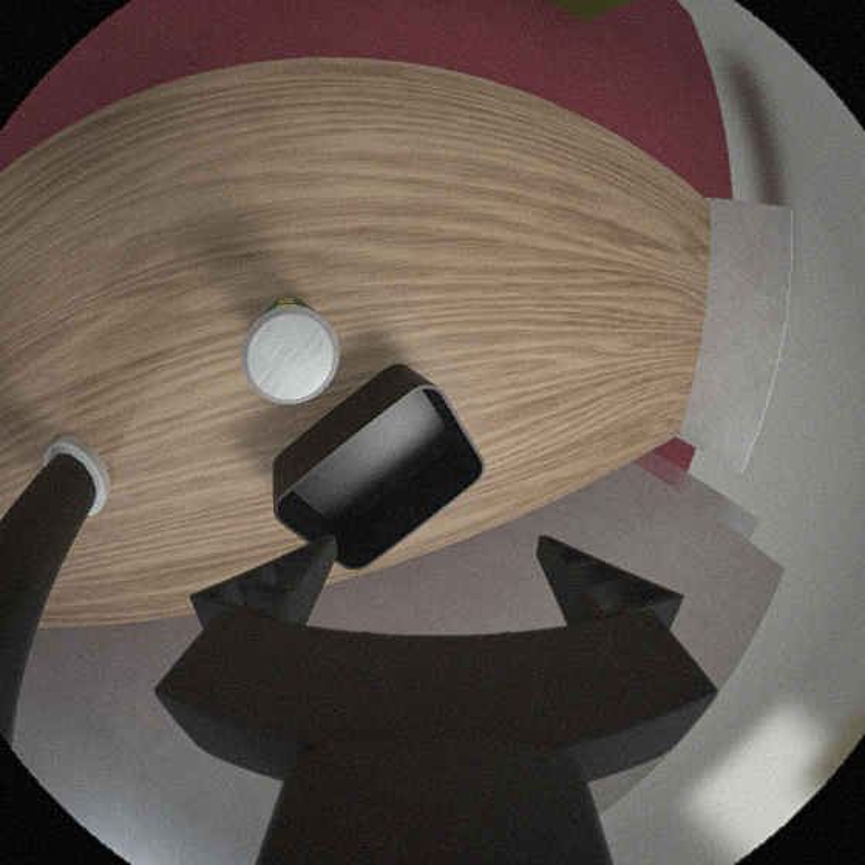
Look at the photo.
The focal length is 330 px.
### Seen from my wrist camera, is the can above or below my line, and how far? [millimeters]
88 mm up

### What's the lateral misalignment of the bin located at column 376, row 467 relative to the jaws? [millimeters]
67 mm to the left

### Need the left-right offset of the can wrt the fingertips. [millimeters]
74 mm to the left

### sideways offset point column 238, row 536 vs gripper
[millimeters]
229 mm to the left

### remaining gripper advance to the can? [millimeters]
27 mm

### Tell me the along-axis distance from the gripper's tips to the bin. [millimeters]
218 mm

